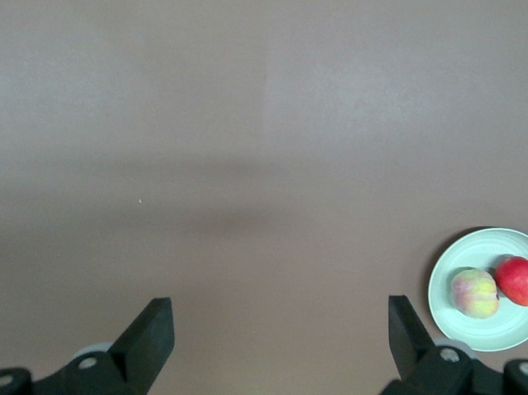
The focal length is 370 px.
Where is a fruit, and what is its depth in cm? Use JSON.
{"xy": [474, 286], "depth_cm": 59.3}
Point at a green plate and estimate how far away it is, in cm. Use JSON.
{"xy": [483, 249], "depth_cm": 63.8}
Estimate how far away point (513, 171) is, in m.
0.627
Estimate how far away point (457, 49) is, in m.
0.600
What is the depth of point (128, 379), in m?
0.112
